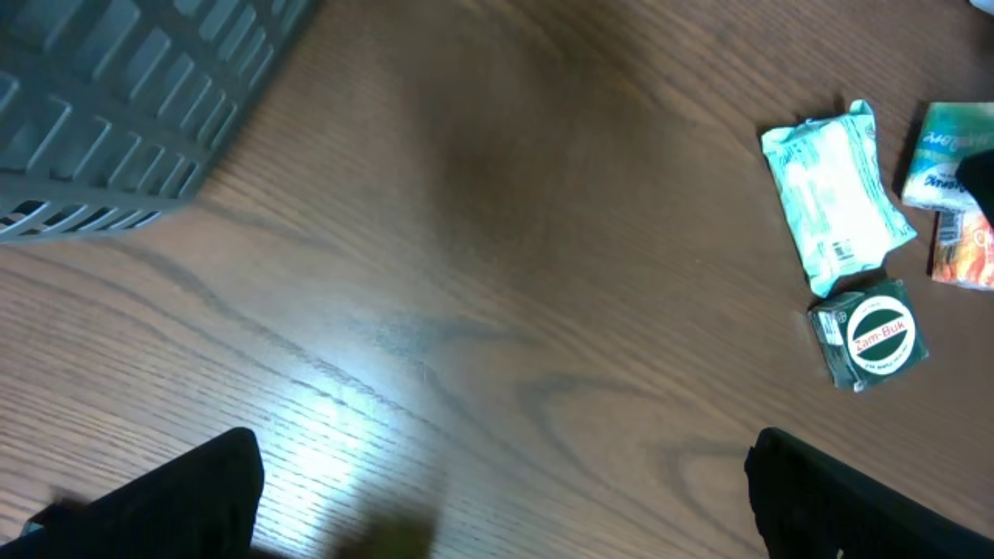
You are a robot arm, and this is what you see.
Question: Along the approach vector, what's the offset from the TCP to the teal packet located at 847,224 (inches)? Digits only.
Answer: 10.0

Question: Tell me which way, left or right, the TCP should go for the teal packet located at 847,224.
Answer: right

Question: The round logo located at 881,323, left of the hand or right of it?
Answer: right

